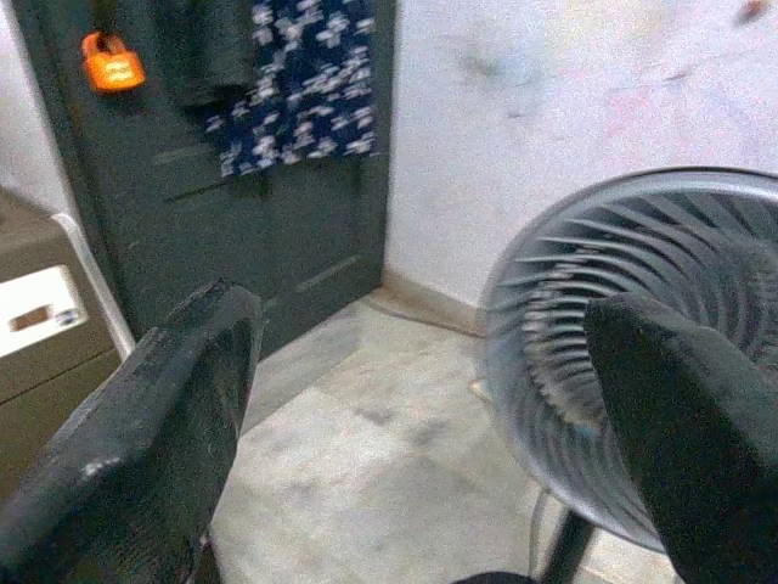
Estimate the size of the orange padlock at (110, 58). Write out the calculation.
Physical size ≈ 9.0 cm
Edges: (103, 31), (120, 91)
Size in the image = √((120 - 103)² + (91 - 31)²) = 62 px
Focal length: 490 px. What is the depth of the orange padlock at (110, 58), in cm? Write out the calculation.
Depth = focal length · physical size / size in the image = 490 · 9.0 / 62 = 71.1 cm
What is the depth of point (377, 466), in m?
1.015
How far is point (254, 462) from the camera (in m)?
1.011
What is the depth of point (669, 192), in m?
0.287
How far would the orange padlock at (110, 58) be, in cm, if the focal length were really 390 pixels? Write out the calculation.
Depth = focal length · physical size / size in the image = 390 · 9.0 / 62 = 56.6 cm
